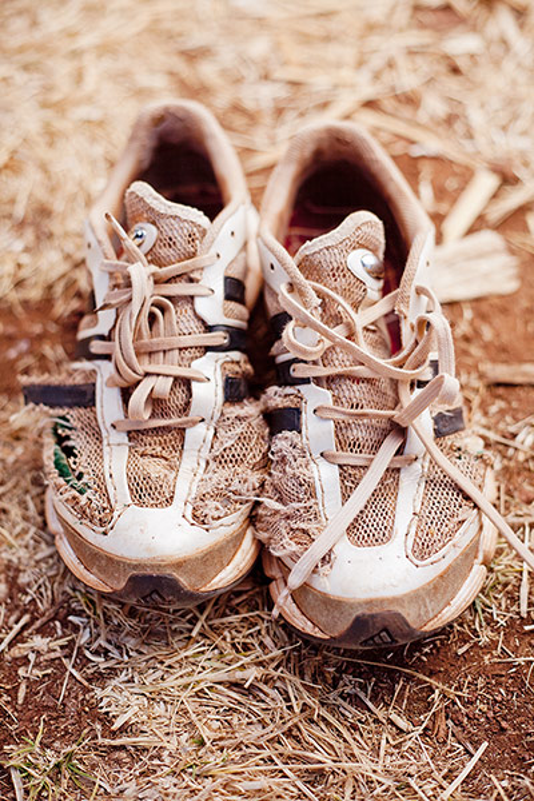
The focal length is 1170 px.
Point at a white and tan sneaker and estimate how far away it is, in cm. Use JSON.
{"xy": [162, 374], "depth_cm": 53.9}
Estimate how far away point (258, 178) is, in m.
0.697
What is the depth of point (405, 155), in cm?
70.2
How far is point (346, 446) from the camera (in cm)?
52.5
